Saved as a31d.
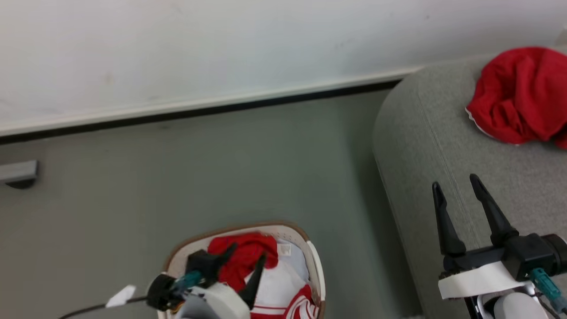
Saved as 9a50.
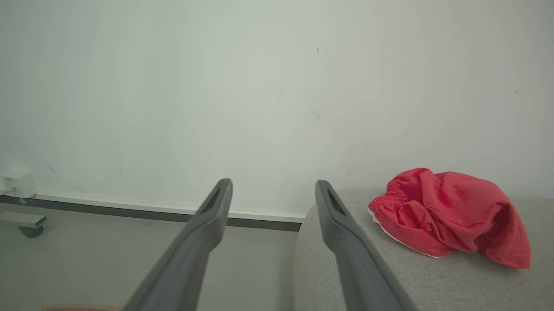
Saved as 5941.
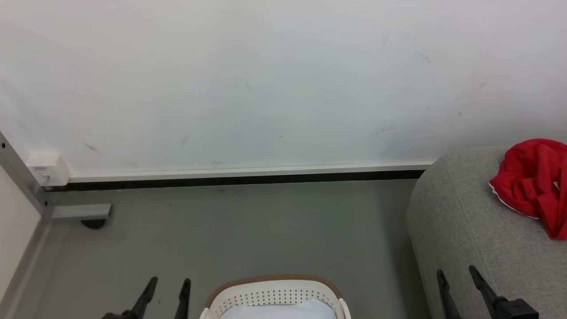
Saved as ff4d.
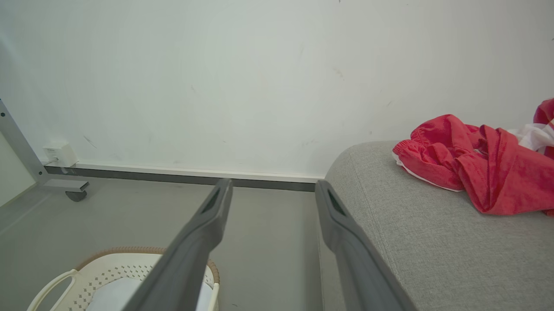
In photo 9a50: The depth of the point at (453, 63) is 50.2 cm.
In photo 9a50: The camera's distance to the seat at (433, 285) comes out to 22.1 cm.
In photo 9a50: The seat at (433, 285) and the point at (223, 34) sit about 62.3 cm from each other.
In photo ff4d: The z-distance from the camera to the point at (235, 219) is 70.5 cm.
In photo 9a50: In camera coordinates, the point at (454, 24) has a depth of 46.4 cm.
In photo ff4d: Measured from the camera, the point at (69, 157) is 81.3 cm away.
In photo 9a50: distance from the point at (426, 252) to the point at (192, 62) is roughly 62.7 cm
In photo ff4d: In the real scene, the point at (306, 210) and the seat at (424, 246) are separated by 52.3 cm, point to point.
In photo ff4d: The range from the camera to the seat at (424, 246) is 22.1 cm.
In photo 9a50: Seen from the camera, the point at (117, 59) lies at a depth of 54.1 cm.
